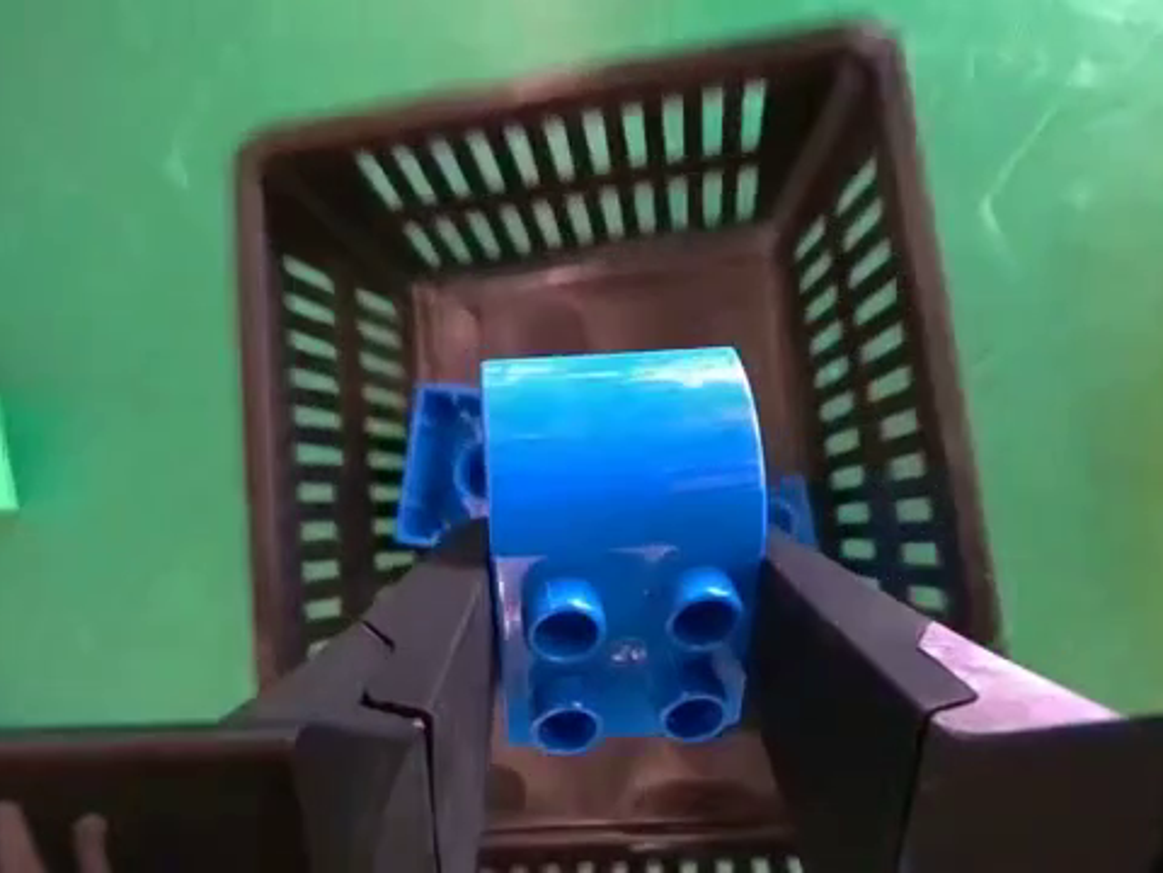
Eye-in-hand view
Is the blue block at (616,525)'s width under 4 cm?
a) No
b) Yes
b) Yes
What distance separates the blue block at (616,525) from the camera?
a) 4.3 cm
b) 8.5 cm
b) 8.5 cm
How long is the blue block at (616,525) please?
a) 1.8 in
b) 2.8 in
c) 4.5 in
a) 1.8 in
